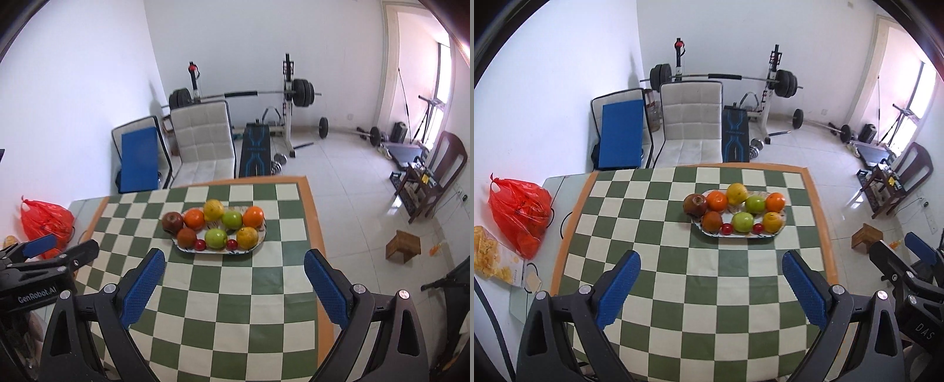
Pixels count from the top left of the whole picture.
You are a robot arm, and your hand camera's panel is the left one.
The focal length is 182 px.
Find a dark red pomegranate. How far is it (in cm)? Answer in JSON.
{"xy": [172, 222], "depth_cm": 48.1}
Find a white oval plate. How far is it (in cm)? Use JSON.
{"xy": [263, 235], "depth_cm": 48.0}
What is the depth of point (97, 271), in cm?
46.5
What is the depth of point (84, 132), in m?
0.828
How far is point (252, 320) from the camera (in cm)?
35.5
